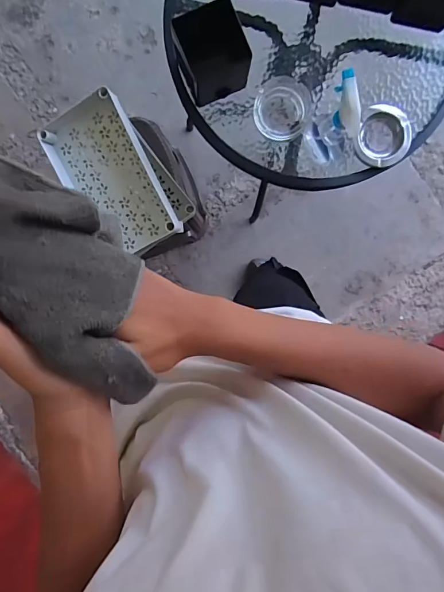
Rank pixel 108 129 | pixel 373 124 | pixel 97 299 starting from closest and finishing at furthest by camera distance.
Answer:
1. pixel 97 299
2. pixel 373 124
3. pixel 108 129

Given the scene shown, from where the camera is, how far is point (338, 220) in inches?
59.92

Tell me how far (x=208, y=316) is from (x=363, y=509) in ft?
0.595

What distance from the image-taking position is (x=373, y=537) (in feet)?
0.618

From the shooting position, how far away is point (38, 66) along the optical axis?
1.452 meters

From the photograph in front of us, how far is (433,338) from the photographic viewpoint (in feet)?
5.077

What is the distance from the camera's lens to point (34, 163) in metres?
1.528

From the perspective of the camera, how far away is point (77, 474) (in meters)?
0.307

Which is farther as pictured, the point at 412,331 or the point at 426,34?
the point at 412,331

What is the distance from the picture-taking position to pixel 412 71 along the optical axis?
0.788m

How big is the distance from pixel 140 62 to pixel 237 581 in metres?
1.669

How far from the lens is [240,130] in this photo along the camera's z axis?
0.786 m

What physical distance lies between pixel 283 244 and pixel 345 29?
850 millimetres

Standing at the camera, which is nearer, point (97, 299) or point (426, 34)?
point (97, 299)

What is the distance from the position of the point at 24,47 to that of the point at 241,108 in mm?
1158

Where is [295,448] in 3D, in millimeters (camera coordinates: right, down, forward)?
(52, 108, 273)

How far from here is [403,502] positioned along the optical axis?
0.201 m

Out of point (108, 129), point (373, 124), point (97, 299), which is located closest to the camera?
point (97, 299)

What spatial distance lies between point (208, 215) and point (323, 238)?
18.42 inches

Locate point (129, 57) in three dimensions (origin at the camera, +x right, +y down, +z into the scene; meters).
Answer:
(-0.347, -0.901, 1.460)

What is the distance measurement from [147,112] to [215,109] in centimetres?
83.2

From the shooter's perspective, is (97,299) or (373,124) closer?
(97,299)

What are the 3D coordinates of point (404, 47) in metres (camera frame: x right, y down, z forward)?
(0.370, -0.503, 0.784)
